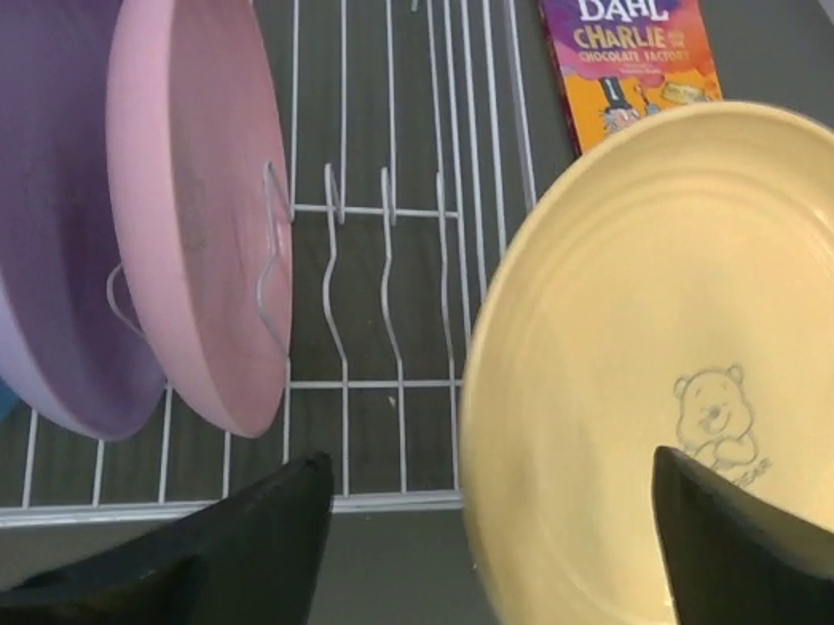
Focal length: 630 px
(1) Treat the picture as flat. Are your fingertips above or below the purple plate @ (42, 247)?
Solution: The fingertips appear below the purple plate @ (42, 247) in the picture.
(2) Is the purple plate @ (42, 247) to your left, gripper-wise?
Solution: yes
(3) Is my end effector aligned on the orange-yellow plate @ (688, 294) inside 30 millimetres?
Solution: no
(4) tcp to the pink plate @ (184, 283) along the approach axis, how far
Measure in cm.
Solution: 6.9 centimetres ahead.
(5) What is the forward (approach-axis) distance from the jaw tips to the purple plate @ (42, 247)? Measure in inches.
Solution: 3.5 inches.
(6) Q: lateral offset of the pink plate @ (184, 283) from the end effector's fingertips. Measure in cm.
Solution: 9.7 centimetres left, more or less.
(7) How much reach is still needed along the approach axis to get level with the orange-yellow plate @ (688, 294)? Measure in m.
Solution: 0.073 metres ahead.
